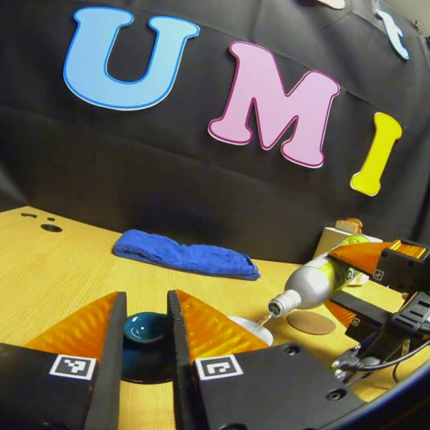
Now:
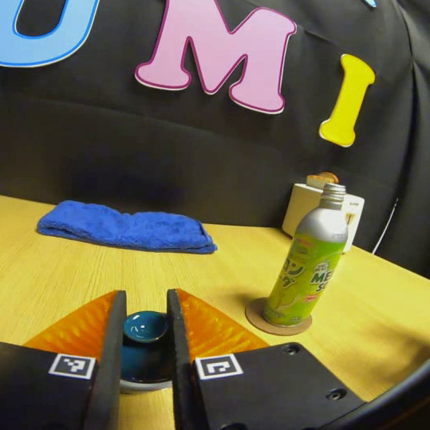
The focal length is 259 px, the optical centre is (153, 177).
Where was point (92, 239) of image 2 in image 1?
[162, 263]
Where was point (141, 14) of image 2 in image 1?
[214, 71]
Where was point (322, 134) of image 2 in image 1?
[353, 185]
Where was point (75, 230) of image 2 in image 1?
[149, 254]
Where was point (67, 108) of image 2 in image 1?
[146, 149]
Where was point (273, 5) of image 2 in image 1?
[321, 66]
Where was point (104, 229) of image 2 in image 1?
[170, 255]
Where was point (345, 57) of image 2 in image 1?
[378, 115]
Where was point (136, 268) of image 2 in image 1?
[201, 288]
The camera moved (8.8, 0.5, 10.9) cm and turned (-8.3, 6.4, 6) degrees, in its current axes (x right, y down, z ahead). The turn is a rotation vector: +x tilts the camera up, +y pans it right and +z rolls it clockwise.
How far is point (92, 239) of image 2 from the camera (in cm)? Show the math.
Same point in image 1: (162, 263)
Lens distortion: too large to triangulate
Depth ≈ 44.4 cm
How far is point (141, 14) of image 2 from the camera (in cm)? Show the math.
Same point in image 1: (214, 71)
Lens distortion: too large to triangulate
Depth ≈ 48.4 cm
